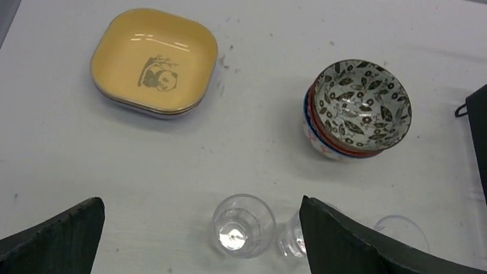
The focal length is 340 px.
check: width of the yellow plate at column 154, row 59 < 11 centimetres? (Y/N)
N.
